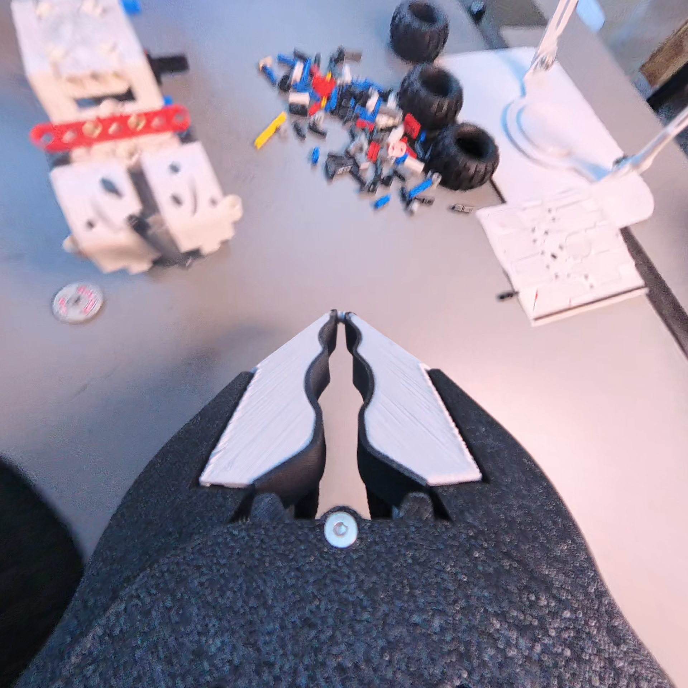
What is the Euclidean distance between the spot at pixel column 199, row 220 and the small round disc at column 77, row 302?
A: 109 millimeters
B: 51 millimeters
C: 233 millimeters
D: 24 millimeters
A
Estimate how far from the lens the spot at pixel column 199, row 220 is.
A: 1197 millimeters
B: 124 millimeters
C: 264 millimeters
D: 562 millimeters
B
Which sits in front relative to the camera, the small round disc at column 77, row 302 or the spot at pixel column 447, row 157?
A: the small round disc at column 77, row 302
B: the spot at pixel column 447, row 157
A
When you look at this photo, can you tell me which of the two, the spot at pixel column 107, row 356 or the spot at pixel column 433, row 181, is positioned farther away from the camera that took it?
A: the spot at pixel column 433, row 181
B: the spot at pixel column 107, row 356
A
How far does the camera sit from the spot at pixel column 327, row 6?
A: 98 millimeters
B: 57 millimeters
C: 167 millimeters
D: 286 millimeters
D
